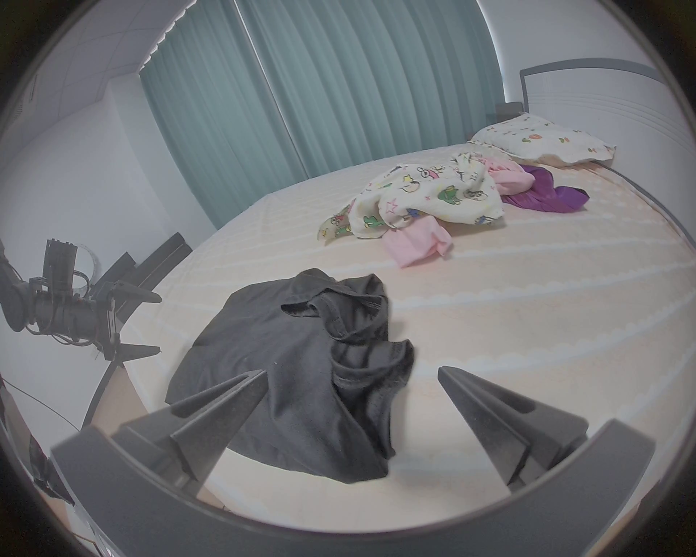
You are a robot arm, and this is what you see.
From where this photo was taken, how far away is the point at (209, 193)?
Estimated at 1.853 meters.
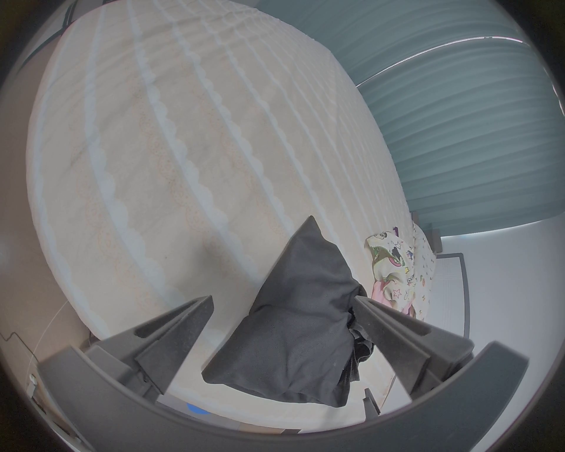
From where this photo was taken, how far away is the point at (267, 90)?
Estimated at 0.214 meters.
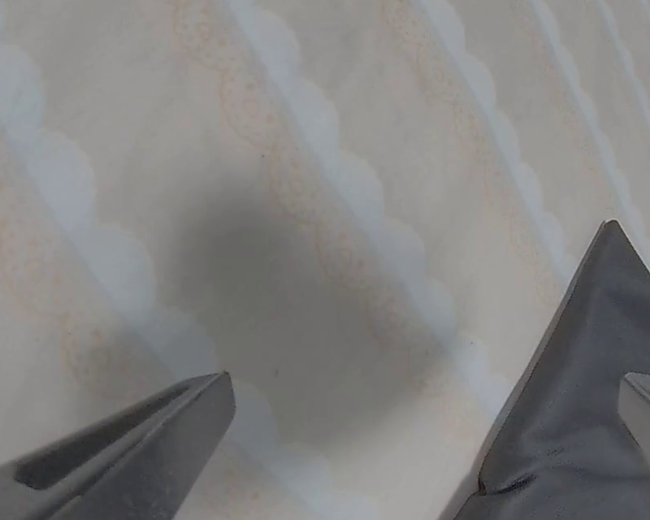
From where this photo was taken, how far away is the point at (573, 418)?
Estimated at 0.174 meters.
